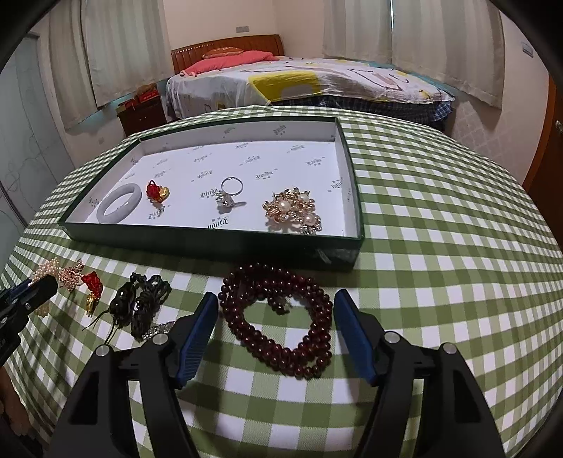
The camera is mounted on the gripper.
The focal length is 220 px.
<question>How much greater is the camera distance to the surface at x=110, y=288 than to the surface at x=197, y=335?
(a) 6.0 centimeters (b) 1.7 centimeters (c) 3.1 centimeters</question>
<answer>(a) 6.0 centimeters</answer>
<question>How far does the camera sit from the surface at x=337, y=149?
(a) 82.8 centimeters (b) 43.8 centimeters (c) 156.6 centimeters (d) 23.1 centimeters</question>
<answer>(d) 23.1 centimeters</answer>
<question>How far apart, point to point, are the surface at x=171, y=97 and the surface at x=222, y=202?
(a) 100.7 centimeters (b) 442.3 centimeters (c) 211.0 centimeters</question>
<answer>(c) 211.0 centimeters</answer>
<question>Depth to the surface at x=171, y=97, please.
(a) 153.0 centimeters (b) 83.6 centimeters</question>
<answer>(a) 153.0 centimeters</answer>
